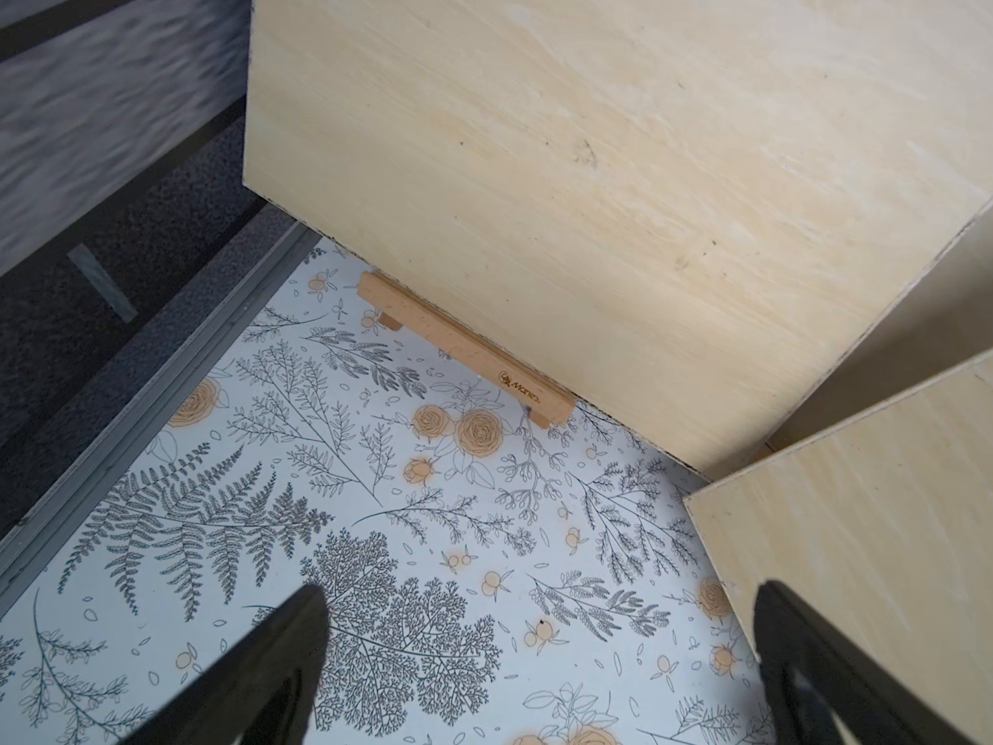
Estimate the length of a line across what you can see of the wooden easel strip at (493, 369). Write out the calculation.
Real size ≈ 18.9 cm
Opposite edges: (359, 285), (568, 417)
Size in pixels = sqrt((568 - 359)^2 + (417 - 285)^2) = 247 px
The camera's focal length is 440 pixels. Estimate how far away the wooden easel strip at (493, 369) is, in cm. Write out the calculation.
Distance = focal length * real size / size in pixels = 440 * 18.9 / 247 = 33.7 cm
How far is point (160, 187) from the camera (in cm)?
30.8
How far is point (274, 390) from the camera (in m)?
0.340
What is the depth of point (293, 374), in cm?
35.1
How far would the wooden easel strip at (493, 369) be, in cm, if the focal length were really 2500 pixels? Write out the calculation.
Distance = focal length * real size / size in pixels = 2500 * 18.9 / 247 = 191.3 cm
